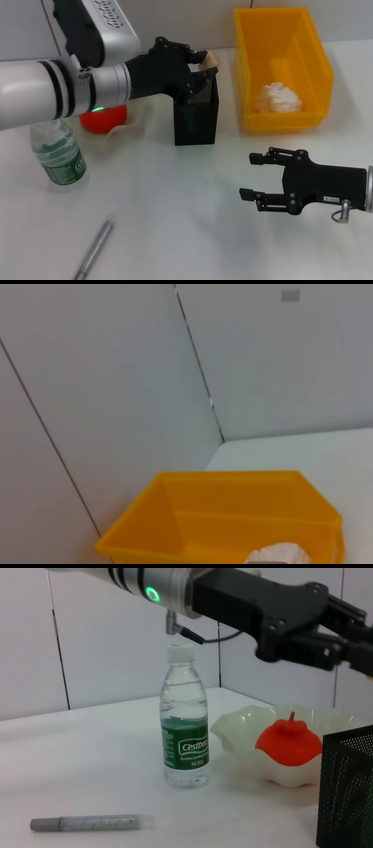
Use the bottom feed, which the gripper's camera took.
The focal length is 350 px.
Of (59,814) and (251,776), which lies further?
(251,776)

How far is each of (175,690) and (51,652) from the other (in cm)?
47.6

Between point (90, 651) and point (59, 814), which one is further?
point (90, 651)

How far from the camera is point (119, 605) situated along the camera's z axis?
809mm

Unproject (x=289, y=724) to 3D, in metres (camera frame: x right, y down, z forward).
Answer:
(0.125, 0.020, 0.447)

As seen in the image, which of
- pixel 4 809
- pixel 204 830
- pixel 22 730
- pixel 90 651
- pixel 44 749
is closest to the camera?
pixel 204 830

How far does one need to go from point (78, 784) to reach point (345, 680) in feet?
1.460

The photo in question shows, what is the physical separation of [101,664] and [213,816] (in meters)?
0.548

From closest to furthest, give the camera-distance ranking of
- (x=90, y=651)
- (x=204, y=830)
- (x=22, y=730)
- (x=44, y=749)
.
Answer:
(x=204, y=830), (x=44, y=749), (x=22, y=730), (x=90, y=651)

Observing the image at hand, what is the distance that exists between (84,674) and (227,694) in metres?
0.345

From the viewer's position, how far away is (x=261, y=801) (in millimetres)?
410

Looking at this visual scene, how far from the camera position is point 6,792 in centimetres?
46.1

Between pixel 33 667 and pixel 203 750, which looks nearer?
pixel 203 750

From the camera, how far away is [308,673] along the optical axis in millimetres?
661

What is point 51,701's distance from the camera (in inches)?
31.77

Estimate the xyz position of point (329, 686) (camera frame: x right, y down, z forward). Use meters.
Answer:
(0.242, -0.039, 0.621)

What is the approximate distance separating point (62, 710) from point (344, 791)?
0.683m

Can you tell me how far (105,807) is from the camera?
0.414m

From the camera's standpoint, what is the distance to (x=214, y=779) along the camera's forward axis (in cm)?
46.5

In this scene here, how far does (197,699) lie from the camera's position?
0.418 m

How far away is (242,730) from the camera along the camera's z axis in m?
0.551

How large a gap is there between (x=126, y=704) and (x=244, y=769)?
42.9 cm

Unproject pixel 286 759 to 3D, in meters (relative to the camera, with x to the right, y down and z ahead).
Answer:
(0.116, 0.062, 0.430)
